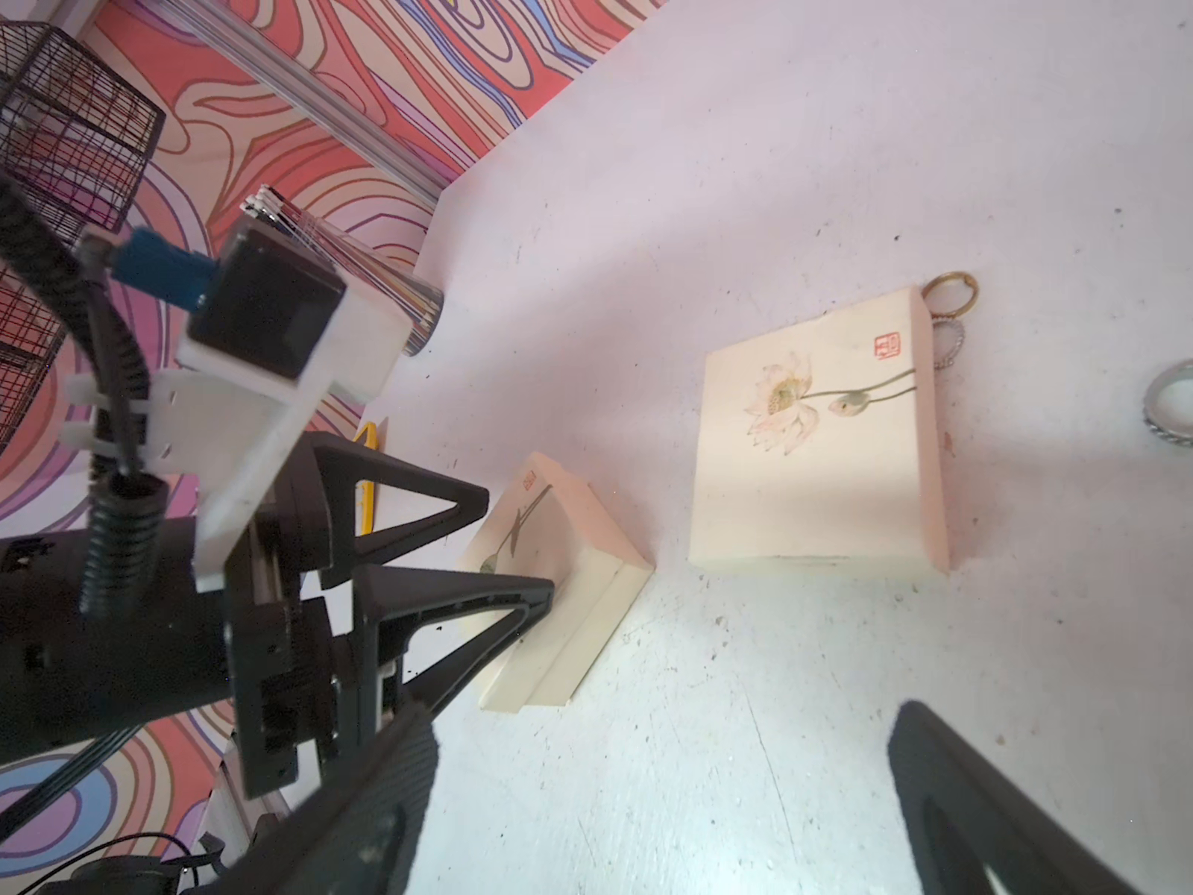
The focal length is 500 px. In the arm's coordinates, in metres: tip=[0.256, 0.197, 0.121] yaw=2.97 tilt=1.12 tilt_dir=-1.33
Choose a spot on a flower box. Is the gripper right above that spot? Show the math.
Flower box: pixel (819, 465)
Spot straight below the gripper: (873, 740)
Gap right in the image ~ 0.008 m (measured parallel to the ground, though from here the point appears left of the landing spot)
Gap up in the image ~ 0.081 m
Image right, in the arm's axes = (cos(yaw), sin(yaw)) = (cos(2.97), sin(2.97)) = (-0.985, 0.171)
Image up, in the arm's axes = (-sin(yaw), cos(yaw)) = (-0.171, -0.985)
Move = gap right * image right + gap up * image up = 0.008 * (-0.985, 0.171) + 0.081 * (-0.171, -0.985) = (-0.022, -0.078) m
Target = tip + move = (0.256, 0.197) + (-0.022, -0.078) = (0.234, 0.119) m
Length of the move = sqrt((-0.022)**2 + (-0.078)**2) = 0.081 m
Lined up (within 0.02 m)? 0.081 >= 0.02, so no
